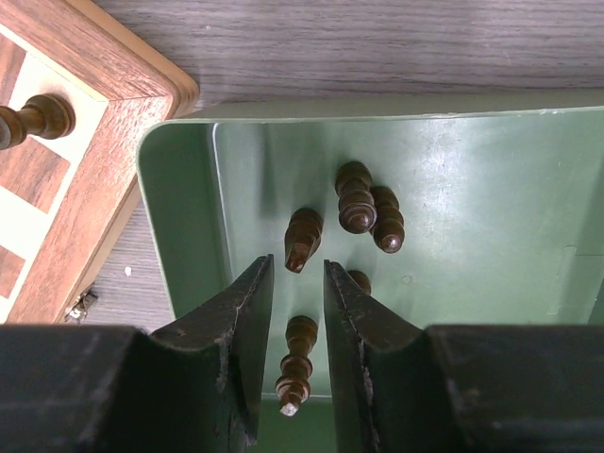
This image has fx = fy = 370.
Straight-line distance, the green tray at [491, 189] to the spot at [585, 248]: 57mm.
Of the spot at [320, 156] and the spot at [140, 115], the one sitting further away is the spot at [320, 156].
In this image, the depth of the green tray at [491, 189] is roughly 167mm.
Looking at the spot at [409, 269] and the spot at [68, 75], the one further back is the spot at [409, 269].
